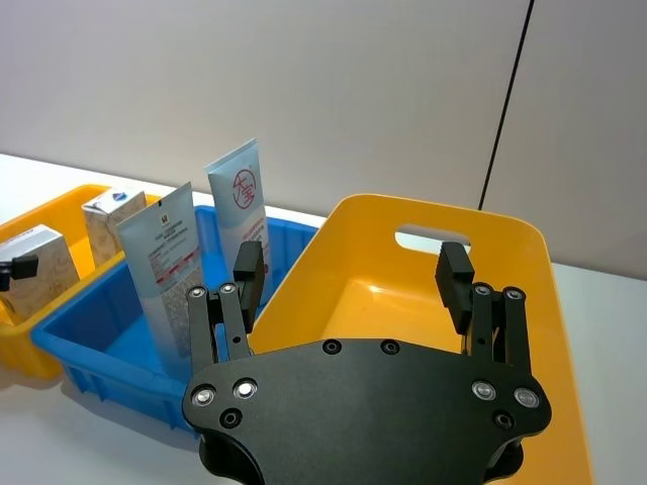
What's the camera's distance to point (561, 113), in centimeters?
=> 43.2cm
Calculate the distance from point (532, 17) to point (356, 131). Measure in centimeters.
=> 22.6cm
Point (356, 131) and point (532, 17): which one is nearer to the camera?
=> point (532, 17)
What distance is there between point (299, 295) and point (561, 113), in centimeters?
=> 35.0cm
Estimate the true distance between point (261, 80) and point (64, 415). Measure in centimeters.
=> 43.7cm
